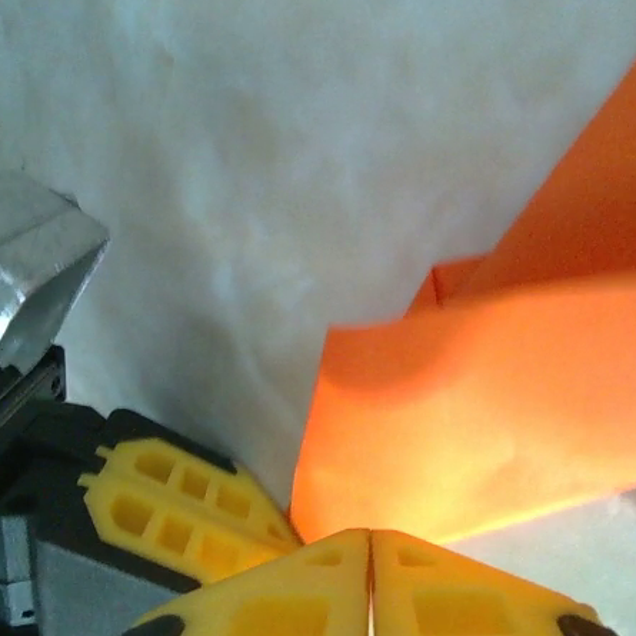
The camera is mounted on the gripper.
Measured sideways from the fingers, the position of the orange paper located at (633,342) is 4.3 cm to the right.
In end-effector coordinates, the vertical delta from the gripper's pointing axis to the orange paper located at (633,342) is 3.2 cm up.
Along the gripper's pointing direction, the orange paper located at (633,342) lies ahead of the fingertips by 1.5 cm.
